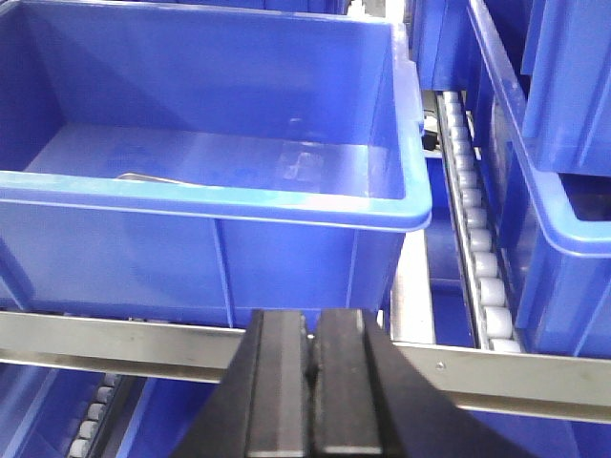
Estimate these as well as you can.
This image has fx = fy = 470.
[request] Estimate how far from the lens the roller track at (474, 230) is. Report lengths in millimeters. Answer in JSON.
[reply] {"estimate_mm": 555}
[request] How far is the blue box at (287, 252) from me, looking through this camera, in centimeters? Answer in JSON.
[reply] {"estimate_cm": 35.8}
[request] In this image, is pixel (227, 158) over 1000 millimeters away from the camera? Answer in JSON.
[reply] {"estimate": false}
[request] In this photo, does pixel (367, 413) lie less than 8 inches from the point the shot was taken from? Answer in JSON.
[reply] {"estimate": true}
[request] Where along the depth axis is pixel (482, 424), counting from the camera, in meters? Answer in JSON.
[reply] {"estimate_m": 0.072}
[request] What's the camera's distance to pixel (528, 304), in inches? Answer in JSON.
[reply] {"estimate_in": 16.3}
